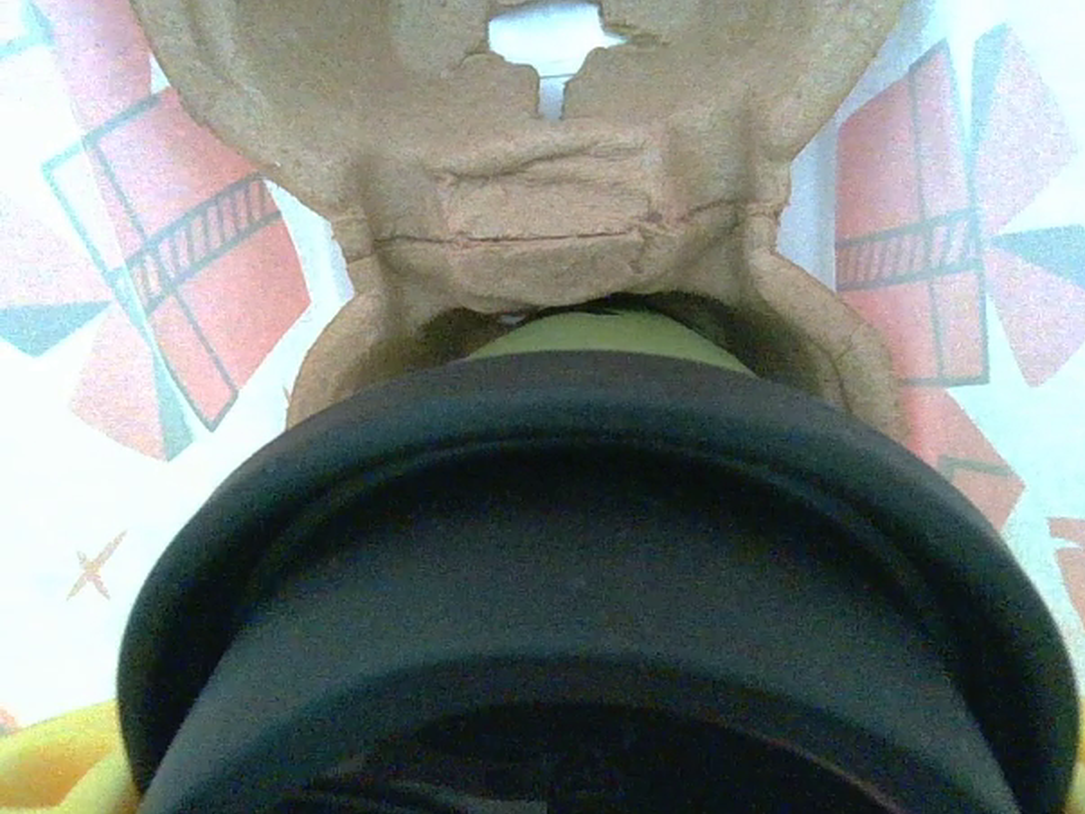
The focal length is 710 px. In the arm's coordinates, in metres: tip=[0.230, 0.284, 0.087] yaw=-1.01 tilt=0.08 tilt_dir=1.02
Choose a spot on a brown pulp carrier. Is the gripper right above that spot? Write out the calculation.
Brown pulp carrier: at (556, 195)
Where the gripper would land: (587, 455)
Gap right in the picture ≈ -0.005 m
Gap up in the picture ≈ 0.060 m
Picture right, in the arm's axes = (cos(yaw), sin(yaw)) = (cos(-1.01), sin(-1.01)) = (0.532, -0.847)
Picture up, in the arm's axes = (-sin(yaw), cos(yaw)) = (0.847, 0.532)
Move = gap right · picture right + gap up · picture up = -0.005 · (0.532, -0.847) + 0.060 · (0.847, 0.532) = (0.048, 0.036) m
New position = tip + move = (0.230, 0.284) + (0.048, 0.036) = (0.278, 0.320) m
Distance to move = √(0.048² + 0.036²) = 0.060 m
Lined up (within 0.02 m)? 0.060 ≥ 0.02, so no
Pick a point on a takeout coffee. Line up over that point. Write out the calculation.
Takeout coffee: at (594, 537)
Where the gripper would land: (587, 455)
Gap right in the picture ≈ 0.002 m
Gap up in the picture ≈ 0.037 m (as if seen from straight overhead; perspective puts the point's pixel below the landing spot)
Picture right, in the arm's axes = (cos(yaw), sin(yaw)) = (cos(-1.01), sin(-1.01)) = (0.532, -0.847)
Picture up, in the arm's axes = (-sin(yaw), cos(yaw)) = (0.847, 0.532)
Move = gap right · picture right + gap up · picture up = 0.002 · (0.532, -0.847) + 0.037 · (0.847, 0.532) = (0.032, 0.018) m
New position = tip + move = (0.230, 0.284) + (0.032, 0.018) = (0.262, 0.302) m
Distance to move = √(0.032² + 0.018²) = 0.037 m
Lined up before the move (within 0.02 m)? 0.037 ≥ 0.02, so no
